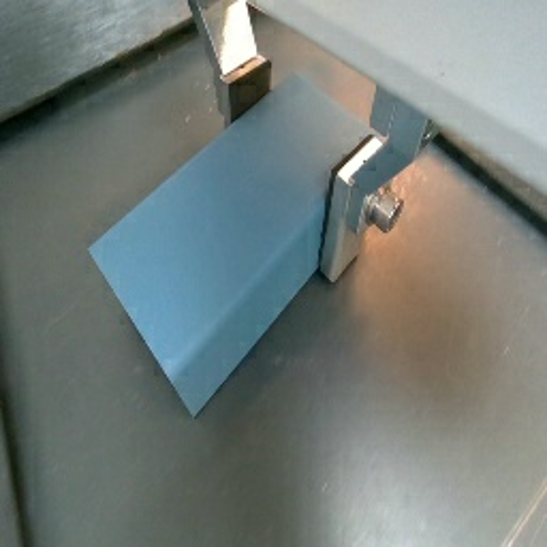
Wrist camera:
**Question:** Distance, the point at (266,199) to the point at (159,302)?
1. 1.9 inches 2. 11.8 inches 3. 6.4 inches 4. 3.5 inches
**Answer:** 1.

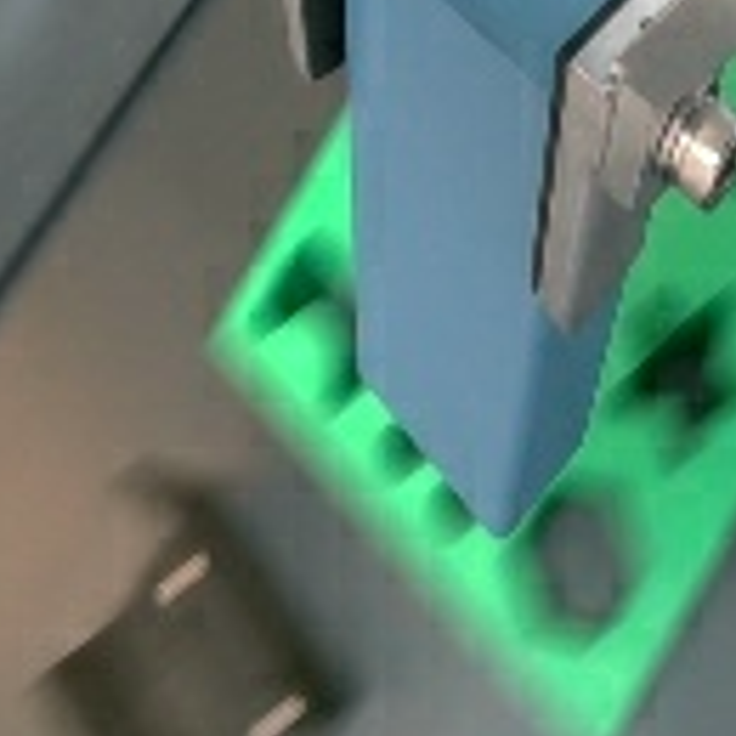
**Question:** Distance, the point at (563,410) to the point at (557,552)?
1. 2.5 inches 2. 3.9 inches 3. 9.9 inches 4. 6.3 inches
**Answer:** 3.

